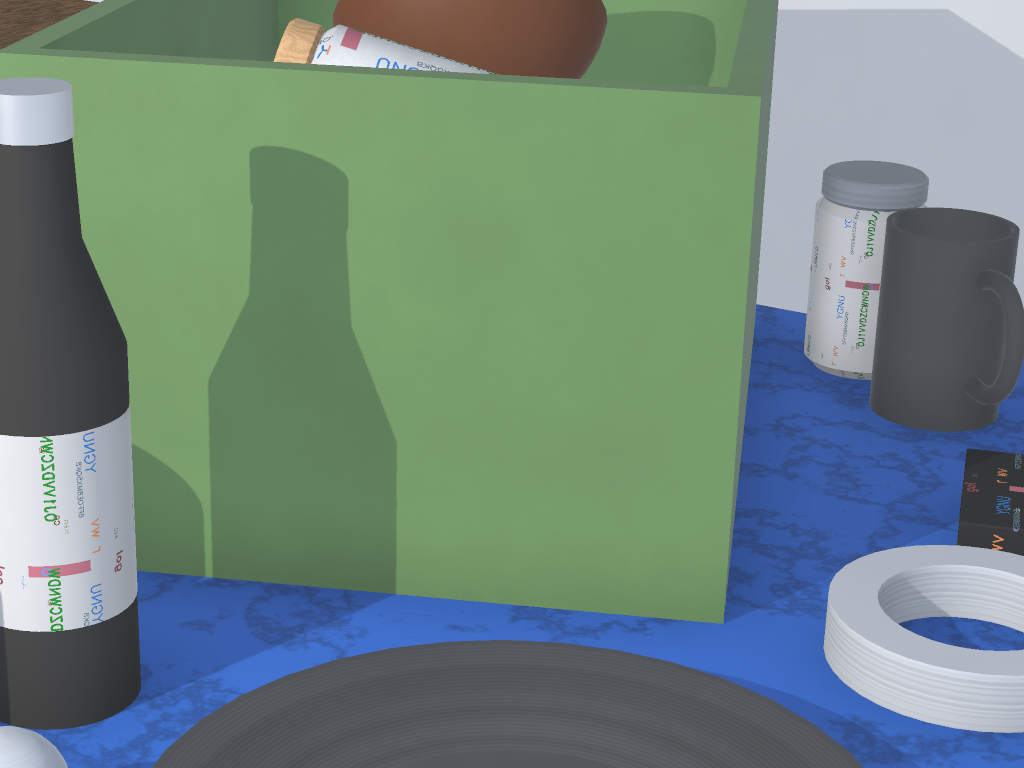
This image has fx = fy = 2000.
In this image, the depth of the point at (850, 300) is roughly 1.09 metres.
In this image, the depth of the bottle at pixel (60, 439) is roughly 0.69 metres.
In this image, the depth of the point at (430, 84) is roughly 0.77 metres.
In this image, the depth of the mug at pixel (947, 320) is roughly 1.02 metres.
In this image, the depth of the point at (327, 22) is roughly 1.16 metres.
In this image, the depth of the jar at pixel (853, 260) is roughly 1.08 metres.
